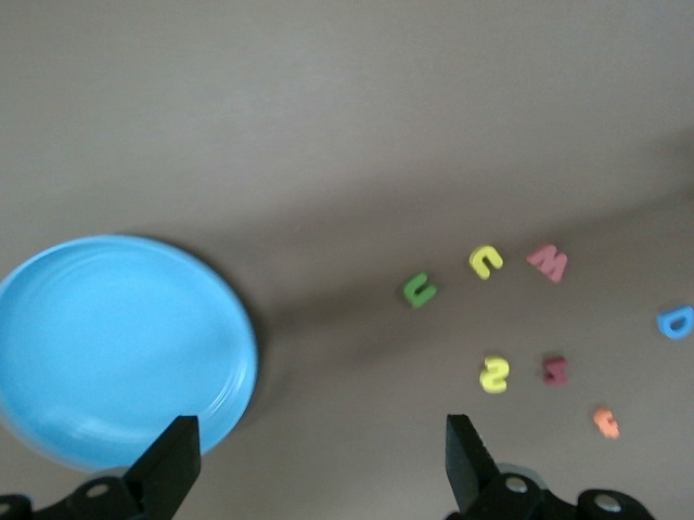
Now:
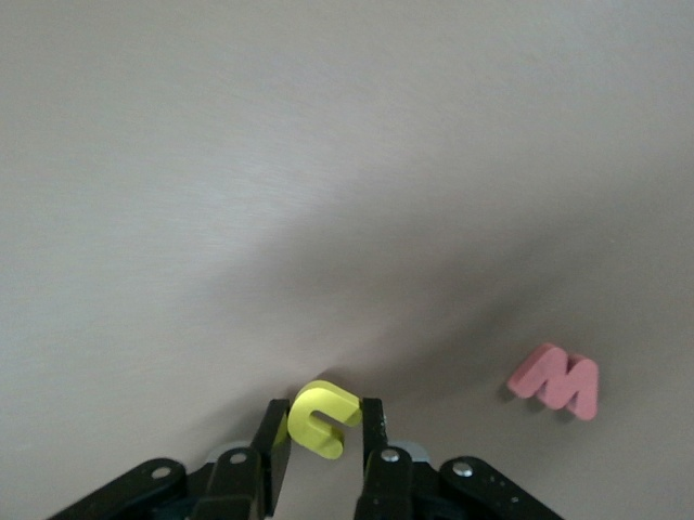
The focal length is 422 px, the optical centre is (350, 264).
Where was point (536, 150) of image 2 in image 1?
[573, 151]
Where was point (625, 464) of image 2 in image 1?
[562, 308]
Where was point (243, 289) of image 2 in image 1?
[424, 180]
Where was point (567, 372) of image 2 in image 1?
[553, 258]
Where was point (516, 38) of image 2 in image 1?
[582, 96]
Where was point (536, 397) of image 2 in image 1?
[535, 267]
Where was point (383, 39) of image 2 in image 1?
[525, 77]
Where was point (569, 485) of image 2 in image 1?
[536, 312]
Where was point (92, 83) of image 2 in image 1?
[386, 55]
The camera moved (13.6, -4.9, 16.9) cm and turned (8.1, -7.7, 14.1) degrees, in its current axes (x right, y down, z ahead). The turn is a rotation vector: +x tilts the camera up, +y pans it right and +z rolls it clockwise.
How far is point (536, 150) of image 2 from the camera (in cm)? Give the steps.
In image 1: (573, 151)
Lens distortion: small
Without the rotation = (573, 151) rotated by (-8.1, 7.7, -14.1) degrees = (611, 147)
Disparity in x = 611 − 536 = 75 px
Pixels from centre = 611 − 350 = 261 px
Depth = (focal length × move right − pixels from centre × move ahead) / disparity = (422 × 13.6 − 261 × 16.9) / 75 = (5739.2 − 4410.9) / 75 = 1328.3 / 75 = 17.7 cm
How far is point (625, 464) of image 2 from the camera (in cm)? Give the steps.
In image 1: (562, 308)
Lens distortion: small
Without the rotation = (562, 308) rotated by (-8.1, 7.7, -14.1) degrees = (655, 309)
Disparity in y = 309 − 464 = -155 px
Pixels from centre = 309 − 264 = 45 px
Depth = (focal length × move down − pixels from centre × move ahead) / disparity = (422 × (-4.9) − 45 × 16.9) / (-155) = (-2067.8 − 760.5) / (-155) = -2828.3 / (-155) = 18.2 cm
